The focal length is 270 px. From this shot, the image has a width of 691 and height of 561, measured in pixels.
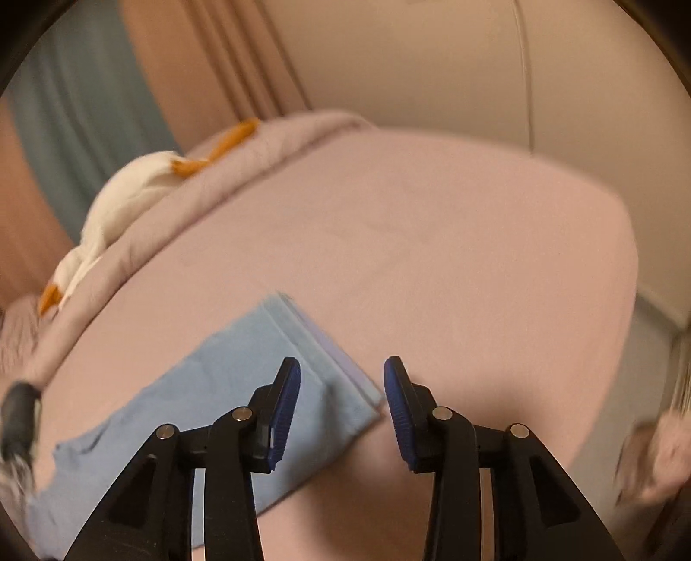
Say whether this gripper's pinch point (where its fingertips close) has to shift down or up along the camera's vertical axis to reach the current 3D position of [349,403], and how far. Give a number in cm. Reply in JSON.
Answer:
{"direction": "down", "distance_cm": 2.7}

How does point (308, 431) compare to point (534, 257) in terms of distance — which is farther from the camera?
point (534, 257)

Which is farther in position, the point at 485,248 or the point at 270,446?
the point at 485,248

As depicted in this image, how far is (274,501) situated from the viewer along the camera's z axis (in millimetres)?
111

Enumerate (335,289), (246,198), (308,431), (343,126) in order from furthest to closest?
1. (343,126)
2. (246,198)
3. (335,289)
4. (308,431)

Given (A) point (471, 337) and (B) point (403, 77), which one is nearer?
(A) point (471, 337)

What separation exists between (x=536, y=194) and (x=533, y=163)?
0.067 m

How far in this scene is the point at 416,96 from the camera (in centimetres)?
69.0

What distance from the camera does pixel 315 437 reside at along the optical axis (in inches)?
5.24

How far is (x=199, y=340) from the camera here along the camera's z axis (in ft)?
0.681

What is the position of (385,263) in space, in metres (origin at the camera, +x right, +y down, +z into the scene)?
(0.031, -0.022, 0.200)

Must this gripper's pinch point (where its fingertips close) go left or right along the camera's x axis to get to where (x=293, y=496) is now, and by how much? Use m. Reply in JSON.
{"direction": "left", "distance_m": 0.031}

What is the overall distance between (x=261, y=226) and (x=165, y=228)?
28.0cm

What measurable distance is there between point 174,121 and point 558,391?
4.856ft

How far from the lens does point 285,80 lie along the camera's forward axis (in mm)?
1019

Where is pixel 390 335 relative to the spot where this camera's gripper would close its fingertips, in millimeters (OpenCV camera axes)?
(27, -10, 35)

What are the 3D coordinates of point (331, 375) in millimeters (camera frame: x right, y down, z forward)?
(-9, 50, 154)

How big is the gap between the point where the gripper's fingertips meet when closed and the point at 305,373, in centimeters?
4.1

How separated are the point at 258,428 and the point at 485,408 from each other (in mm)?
114

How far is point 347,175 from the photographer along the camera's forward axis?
1.072 ft

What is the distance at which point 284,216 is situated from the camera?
305mm

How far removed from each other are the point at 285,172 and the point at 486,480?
50.1 cm

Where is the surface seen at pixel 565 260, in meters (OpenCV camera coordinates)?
(0.173, -0.025, 0.153)

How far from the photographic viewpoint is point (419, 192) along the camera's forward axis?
247 mm

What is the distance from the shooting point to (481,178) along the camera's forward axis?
23.3cm

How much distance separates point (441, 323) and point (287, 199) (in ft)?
0.894

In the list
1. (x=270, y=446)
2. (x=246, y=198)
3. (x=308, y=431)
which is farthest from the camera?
(x=246, y=198)
